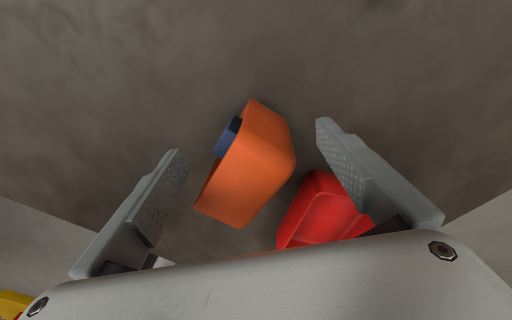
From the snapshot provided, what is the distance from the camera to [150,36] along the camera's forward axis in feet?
0.54

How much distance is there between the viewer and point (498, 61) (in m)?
0.16

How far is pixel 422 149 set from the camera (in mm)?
203

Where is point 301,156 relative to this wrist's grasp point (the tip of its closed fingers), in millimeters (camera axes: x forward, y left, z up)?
(71, -58, -7)

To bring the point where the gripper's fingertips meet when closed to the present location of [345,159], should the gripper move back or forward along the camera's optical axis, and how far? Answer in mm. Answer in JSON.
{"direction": "back", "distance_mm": 53}

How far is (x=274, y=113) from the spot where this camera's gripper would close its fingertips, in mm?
53

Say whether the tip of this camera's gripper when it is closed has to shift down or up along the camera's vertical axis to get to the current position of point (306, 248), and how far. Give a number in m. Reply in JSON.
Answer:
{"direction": "down", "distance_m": 0.032}

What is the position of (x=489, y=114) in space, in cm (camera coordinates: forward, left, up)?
(18.1, -22.4, 4.4)

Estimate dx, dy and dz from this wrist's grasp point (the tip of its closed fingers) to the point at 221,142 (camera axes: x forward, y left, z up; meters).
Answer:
(0.019, 0.024, 0.005)

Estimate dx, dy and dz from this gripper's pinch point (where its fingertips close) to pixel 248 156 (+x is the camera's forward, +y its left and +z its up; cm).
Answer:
(-3.3, -0.1, -0.9)

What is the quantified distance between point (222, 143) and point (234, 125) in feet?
0.07

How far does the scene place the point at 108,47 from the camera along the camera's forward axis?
170mm

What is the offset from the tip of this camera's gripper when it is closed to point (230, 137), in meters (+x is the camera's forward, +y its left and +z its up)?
(0.016, 0.016, 0.009)

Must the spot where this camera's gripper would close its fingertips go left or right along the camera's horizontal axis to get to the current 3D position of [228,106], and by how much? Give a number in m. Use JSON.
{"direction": "left", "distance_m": 0.022}

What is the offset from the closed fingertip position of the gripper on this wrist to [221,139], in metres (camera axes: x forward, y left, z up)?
(0.018, 0.024, 0.007)

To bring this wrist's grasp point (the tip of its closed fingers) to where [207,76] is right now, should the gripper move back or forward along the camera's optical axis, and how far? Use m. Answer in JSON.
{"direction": "forward", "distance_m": 0.032}

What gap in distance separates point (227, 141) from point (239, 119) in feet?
0.12

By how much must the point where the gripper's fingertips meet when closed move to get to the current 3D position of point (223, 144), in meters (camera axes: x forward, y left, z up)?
(0.020, 0.023, 0.003)

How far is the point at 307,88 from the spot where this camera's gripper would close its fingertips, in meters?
0.09
